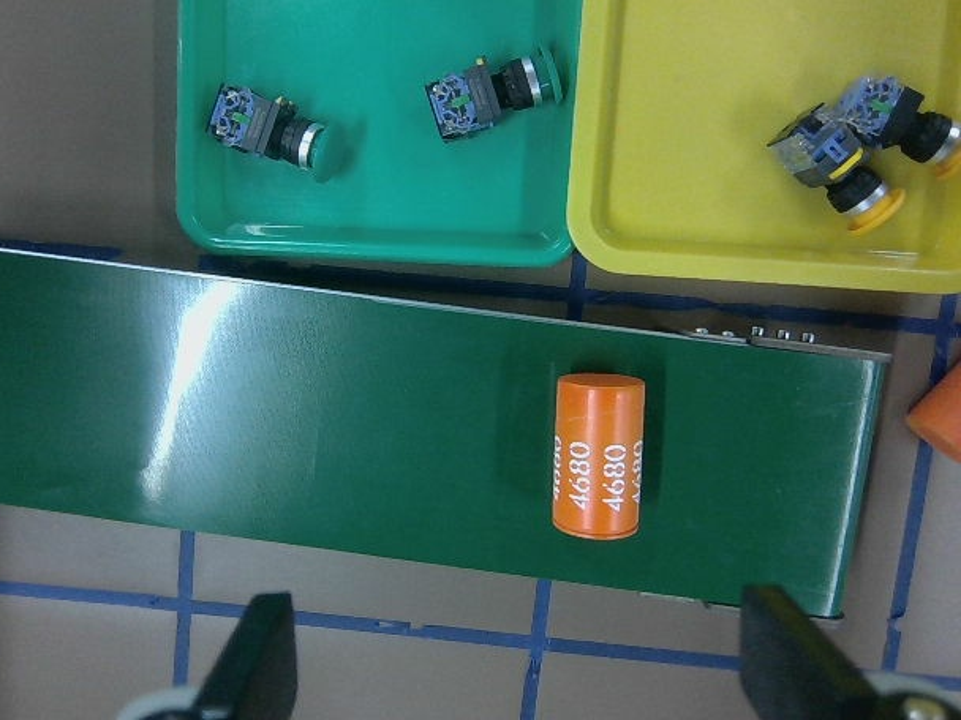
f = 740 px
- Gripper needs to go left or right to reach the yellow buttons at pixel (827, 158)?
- For the yellow buttons at pixel (827, 158), it's right.
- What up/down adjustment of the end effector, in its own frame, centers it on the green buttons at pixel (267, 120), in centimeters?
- Move the gripper 15.8 cm up.
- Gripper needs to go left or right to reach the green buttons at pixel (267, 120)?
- For the green buttons at pixel (267, 120), it's left.
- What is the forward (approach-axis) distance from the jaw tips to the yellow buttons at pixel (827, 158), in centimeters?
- It's 28.4 cm.
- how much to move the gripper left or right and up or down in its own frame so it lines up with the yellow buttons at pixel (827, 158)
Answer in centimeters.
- Go 20.2 cm right and 13.4 cm up.
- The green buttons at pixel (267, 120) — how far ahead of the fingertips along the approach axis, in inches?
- Around 11.8 in to go.
